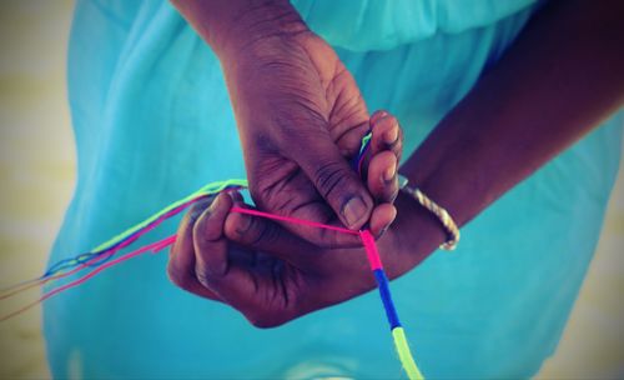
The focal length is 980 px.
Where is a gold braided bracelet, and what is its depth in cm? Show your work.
Position in the image: (436, 211)
Edge pixels: (399, 174), (458, 241)
Span in the image = √((458 - 399)² + (241 - 174)²) = 89 px
Actual span ≈ 5.6 cm
Distance = focal length × actual span / span in the image = 980 × 5.6 / 89 = 61.7 cm
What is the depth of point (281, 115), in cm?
53.8
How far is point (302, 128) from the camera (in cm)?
52.8
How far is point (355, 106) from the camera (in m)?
0.577
